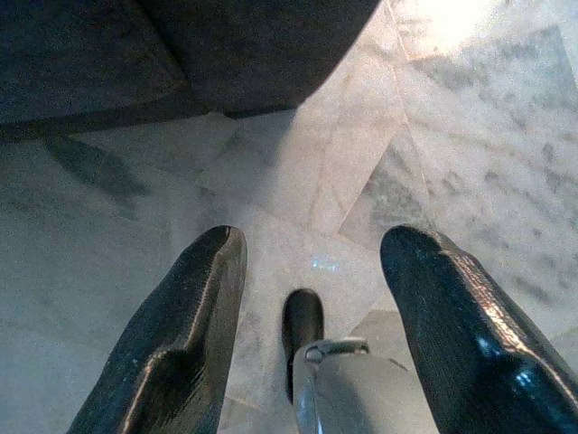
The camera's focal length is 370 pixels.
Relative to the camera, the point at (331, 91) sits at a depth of 66.0 centimeters.
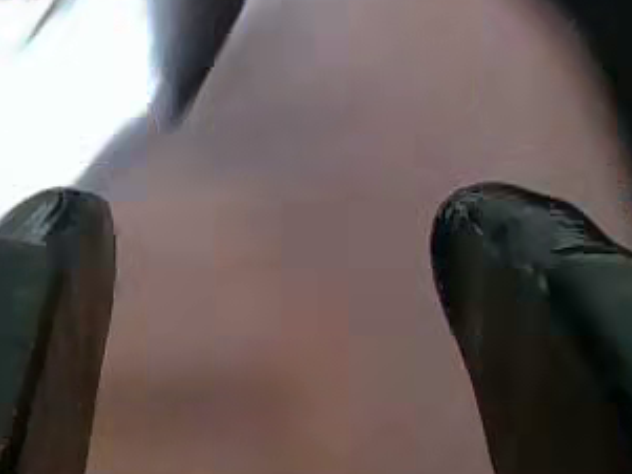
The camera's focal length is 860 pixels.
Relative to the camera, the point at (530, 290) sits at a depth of 7.9 centimeters.
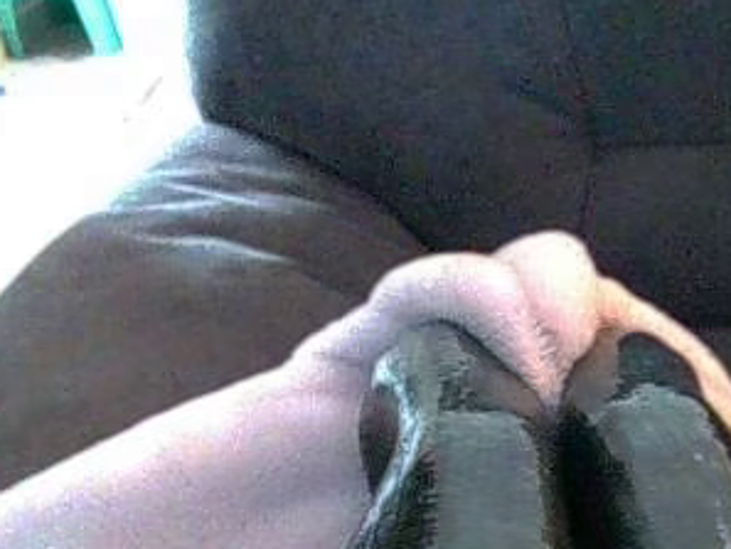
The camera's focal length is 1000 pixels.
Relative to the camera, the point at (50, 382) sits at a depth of 48.8 centimeters.
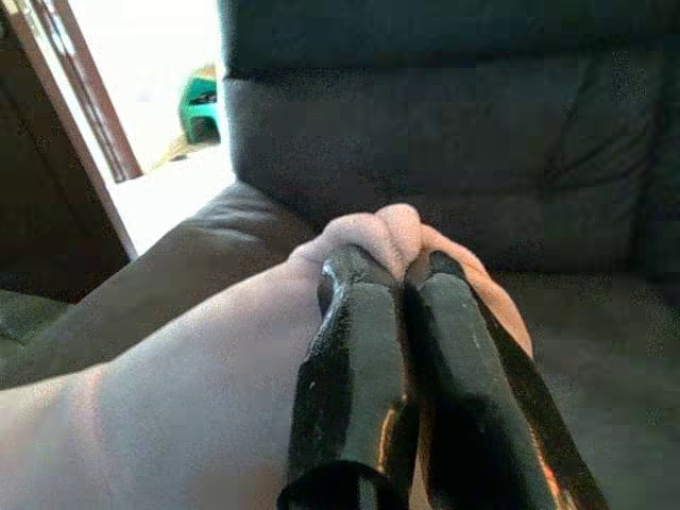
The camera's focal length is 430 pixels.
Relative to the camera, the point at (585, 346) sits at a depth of 50.9 centimeters.
